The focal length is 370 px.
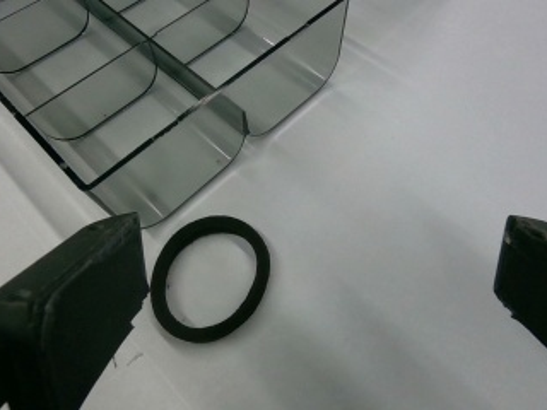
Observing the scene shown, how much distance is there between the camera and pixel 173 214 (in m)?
0.155

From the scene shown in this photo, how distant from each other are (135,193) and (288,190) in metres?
0.060

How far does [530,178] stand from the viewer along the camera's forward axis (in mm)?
154

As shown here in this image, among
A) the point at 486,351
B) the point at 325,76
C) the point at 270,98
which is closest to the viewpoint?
the point at 486,351

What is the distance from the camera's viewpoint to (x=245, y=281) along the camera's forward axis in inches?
5.53

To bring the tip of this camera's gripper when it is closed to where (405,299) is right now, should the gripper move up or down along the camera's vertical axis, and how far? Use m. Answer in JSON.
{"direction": "down", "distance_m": 0.029}

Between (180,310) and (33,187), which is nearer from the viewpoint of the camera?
(180,310)

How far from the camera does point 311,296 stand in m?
0.137

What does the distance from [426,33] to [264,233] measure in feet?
0.466

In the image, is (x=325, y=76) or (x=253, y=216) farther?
(x=325, y=76)

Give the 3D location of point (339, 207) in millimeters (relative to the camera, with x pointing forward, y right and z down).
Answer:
(152, 27, 1)

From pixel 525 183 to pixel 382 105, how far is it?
71 millimetres

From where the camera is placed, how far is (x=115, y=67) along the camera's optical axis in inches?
7.53

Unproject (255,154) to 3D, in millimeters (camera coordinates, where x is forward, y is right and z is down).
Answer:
(166, -8, -22)

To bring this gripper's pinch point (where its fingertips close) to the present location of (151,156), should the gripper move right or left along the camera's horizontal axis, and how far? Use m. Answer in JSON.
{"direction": "left", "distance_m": 0.052}

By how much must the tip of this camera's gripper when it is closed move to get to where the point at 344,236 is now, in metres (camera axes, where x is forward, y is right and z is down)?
(0.035, 0.015, 0.006)

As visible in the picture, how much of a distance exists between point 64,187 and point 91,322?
0.382 feet

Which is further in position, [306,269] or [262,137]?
[262,137]

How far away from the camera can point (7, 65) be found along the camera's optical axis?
7.68 inches

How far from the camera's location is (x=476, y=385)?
0.398 feet

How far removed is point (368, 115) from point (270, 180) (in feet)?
0.187

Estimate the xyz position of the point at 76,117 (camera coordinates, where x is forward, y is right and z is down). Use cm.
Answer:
(17.9, -9.3, -4.2)

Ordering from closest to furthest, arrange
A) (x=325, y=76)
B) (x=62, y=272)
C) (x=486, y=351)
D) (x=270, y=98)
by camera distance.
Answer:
(x=62, y=272) → (x=486, y=351) → (x=270, y=98) → (x=325, y=76)

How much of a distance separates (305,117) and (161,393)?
12.7 centimetres

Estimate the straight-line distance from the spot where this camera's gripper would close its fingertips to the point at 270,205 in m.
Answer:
0.045

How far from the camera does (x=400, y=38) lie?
19.4 cm

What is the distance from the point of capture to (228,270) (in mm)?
143
